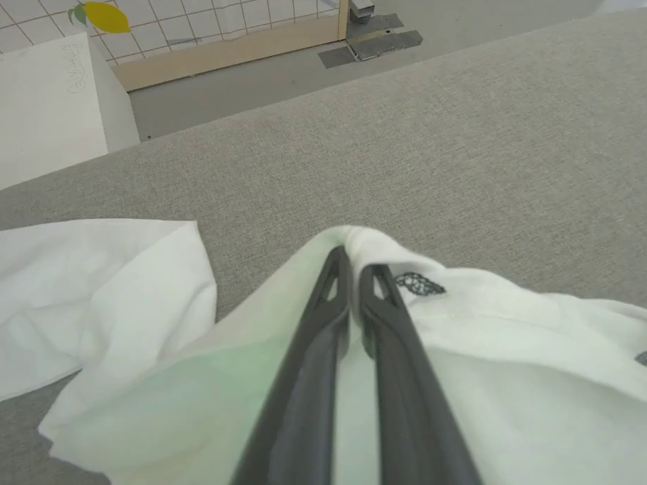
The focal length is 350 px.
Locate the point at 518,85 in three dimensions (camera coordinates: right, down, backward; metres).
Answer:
(0.149, -0.121, -0.250)

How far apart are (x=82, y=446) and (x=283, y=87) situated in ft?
2.291

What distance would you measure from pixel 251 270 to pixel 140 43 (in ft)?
2.038

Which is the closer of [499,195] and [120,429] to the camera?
[120,429]

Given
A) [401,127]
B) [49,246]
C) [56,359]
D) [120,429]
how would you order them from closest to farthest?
[120,429] < [56,359] < [49,246] < [401,127]

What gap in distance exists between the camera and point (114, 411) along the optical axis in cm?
14.4

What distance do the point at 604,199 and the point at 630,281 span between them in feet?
0.181

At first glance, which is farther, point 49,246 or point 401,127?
point 401,127

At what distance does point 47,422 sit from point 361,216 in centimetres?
17.4

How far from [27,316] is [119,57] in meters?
0.613

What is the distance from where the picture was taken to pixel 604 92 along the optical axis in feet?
0.820

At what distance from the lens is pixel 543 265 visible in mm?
187

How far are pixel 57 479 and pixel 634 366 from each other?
0.260 metres

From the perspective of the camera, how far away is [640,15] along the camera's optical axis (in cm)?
30.7

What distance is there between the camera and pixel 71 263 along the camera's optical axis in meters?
0.185

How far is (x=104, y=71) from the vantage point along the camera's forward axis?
58.0 cm

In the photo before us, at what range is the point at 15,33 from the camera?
0.511 metres

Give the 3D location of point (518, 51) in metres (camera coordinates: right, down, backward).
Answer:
(0.163, -0.160, -0.270)

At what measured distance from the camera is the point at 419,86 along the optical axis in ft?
0.813

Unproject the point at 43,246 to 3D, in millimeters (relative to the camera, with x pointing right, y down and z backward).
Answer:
(-153, 2, -192)

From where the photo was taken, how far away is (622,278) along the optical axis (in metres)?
0.185

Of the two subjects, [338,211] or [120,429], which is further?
[338,211]

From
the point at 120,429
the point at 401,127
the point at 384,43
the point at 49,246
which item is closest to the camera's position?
the point at 120,429
